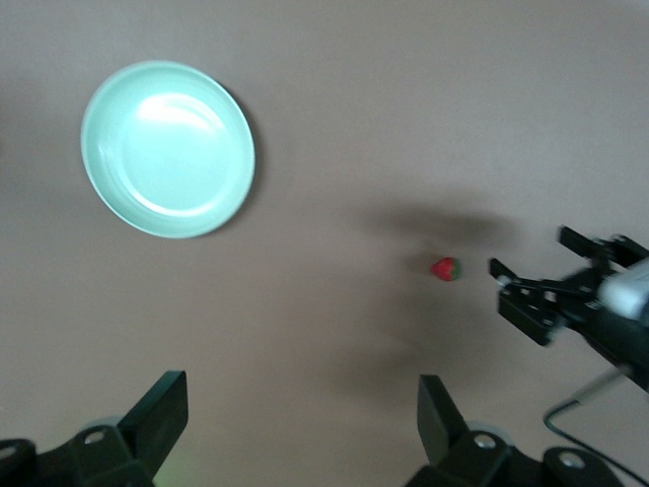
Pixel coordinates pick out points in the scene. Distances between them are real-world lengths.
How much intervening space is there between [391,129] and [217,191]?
22.8 centimetres

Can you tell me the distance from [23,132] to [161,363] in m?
0.340

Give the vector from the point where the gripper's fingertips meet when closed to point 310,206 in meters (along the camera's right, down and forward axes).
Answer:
(-0.011, -0.115, 0.338)

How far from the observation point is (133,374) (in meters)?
0.555

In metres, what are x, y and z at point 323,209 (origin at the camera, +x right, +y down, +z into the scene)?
(-0.005, -0.049, 0.504)

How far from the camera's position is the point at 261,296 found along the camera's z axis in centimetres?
53.1

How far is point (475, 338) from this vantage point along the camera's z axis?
55.7 centimetres

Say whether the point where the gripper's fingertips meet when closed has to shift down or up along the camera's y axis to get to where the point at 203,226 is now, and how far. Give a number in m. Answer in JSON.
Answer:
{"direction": "up", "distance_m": 0.088}

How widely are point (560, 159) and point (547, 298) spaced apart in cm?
24.9

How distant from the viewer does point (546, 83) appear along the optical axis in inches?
18.64

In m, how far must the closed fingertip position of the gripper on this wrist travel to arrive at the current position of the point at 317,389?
0.428

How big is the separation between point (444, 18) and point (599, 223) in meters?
0.334

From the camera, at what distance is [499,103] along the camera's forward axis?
0.478 meters

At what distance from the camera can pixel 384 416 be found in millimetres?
583

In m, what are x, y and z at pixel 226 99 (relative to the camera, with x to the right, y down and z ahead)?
(-0.116, -0.170, 0.450)

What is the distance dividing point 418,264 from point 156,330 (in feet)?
1.209

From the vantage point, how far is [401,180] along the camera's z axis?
49.7 cm

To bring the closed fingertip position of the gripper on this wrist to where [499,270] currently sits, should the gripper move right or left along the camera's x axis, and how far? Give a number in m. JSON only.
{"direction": "right", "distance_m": 0.176}

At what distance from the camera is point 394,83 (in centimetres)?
46.9

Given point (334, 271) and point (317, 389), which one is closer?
point (334, 271)

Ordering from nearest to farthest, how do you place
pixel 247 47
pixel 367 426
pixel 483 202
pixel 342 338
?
pixel 247 47, pixel 483 202, pixel 342 338, pixel 367 426

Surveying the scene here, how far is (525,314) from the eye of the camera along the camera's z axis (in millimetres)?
332

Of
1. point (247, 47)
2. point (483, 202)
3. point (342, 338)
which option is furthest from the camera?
point (342, 338)

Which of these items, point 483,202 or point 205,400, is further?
point 205,400

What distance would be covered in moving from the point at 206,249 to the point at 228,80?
209mm

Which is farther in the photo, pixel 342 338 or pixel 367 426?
pixel 367 426

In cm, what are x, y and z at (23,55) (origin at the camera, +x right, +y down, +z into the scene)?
(-35.0, -22.2, 45.0)
